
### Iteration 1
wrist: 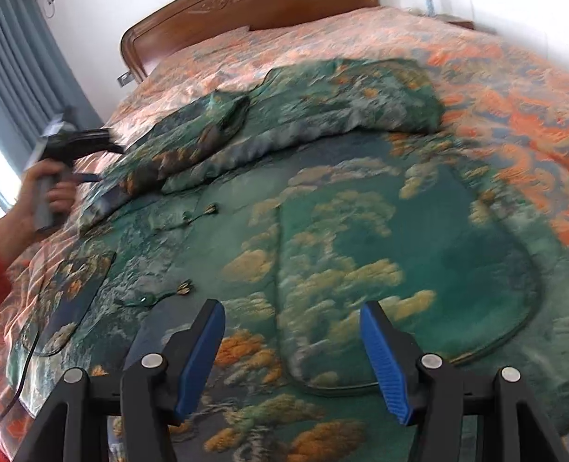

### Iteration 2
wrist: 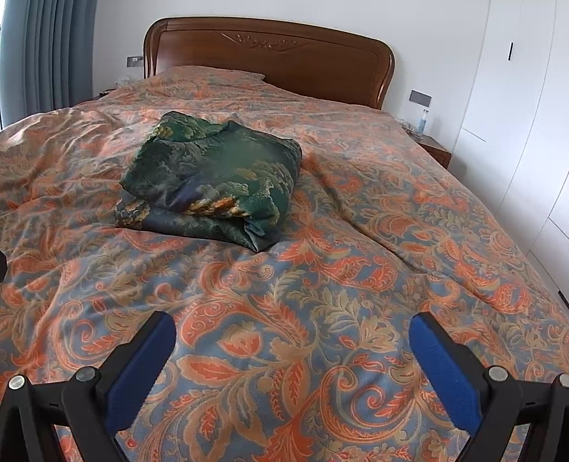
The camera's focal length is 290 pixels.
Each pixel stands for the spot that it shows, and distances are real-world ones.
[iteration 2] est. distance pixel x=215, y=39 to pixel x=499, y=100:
1.99 m
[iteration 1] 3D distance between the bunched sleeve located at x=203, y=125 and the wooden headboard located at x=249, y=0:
1.69 m
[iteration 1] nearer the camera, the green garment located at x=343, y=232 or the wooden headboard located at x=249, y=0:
the green garment
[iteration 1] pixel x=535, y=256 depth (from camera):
0.11 m
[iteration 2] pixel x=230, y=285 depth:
0.31 m
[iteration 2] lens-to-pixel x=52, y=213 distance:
0.38 m
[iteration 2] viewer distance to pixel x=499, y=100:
1.40 m
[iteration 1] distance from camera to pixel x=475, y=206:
0.15 m
